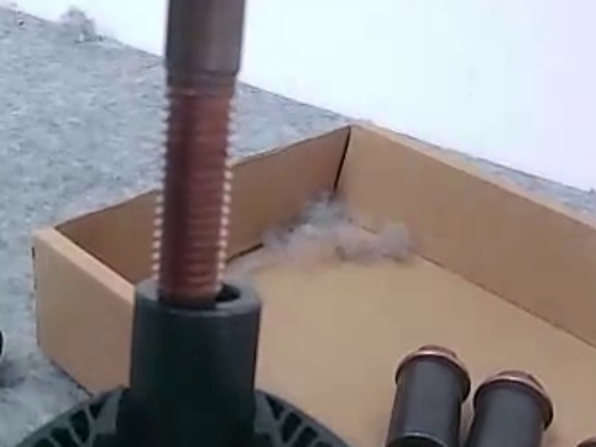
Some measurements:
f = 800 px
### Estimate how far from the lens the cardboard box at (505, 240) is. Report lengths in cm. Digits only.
31.8

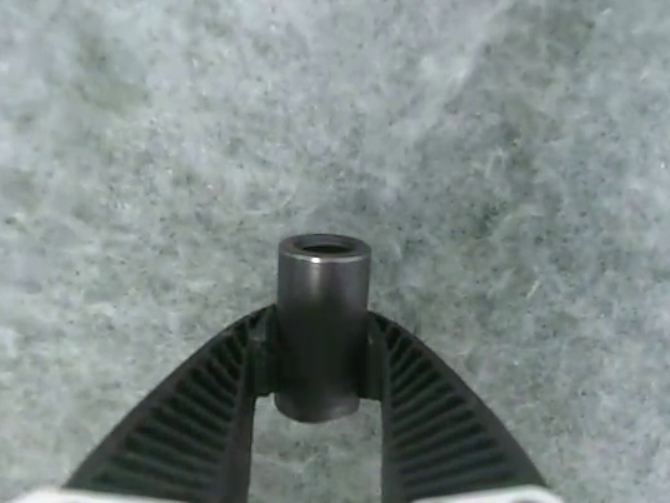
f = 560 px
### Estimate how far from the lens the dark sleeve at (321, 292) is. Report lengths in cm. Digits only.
11.2

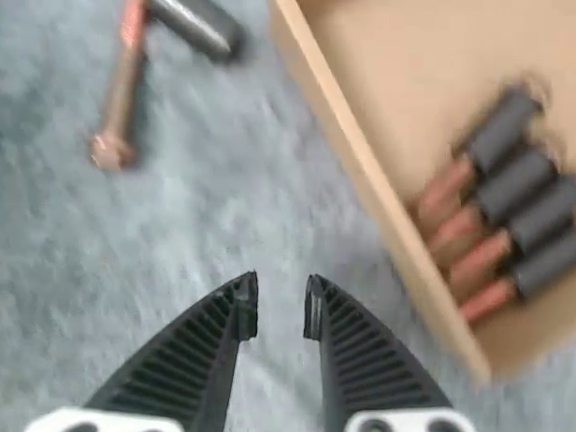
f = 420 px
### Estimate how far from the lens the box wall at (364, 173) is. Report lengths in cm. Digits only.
15.0

